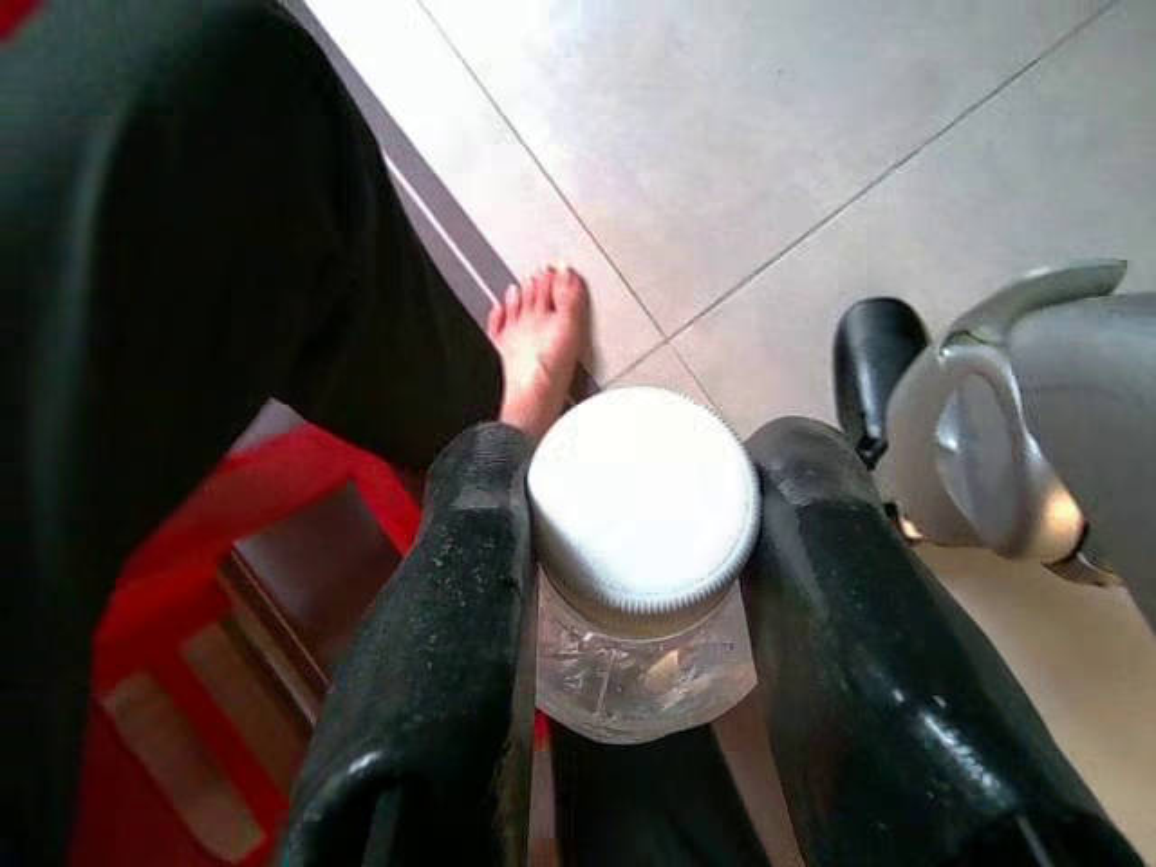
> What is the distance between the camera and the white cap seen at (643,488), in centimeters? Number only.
9
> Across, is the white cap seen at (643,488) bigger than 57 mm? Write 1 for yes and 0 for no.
0
